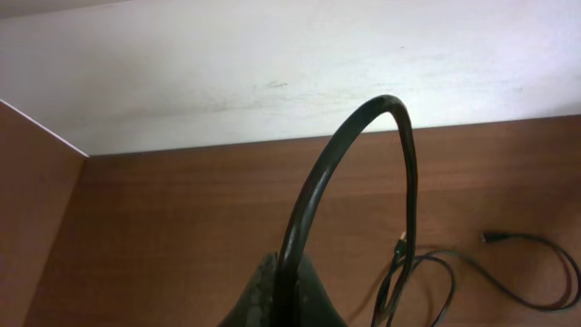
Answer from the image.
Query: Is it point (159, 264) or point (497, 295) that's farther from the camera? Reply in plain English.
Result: I think point (159, 264).
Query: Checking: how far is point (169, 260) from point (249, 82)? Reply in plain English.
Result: 0.382m or so.
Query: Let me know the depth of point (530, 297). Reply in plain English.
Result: 0.471m, roughly.
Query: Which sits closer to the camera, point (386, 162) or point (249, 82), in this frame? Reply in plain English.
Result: Point (249, 82) is nearer the lens.
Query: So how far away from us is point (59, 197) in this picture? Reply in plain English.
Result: Approximately 0.667m.
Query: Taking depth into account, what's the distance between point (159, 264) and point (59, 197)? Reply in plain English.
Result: Roughly 0.307m.
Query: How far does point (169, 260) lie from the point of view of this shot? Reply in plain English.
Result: Around 0.585m.
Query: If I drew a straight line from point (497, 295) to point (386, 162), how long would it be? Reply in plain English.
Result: About 0.298m.
